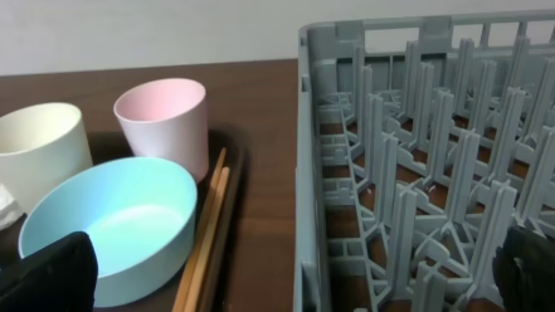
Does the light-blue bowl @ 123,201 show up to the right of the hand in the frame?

nope

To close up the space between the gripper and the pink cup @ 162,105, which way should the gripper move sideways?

left

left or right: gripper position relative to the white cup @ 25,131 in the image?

right

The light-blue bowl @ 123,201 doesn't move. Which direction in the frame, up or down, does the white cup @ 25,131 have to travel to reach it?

down

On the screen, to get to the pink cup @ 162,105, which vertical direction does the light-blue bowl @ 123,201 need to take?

up

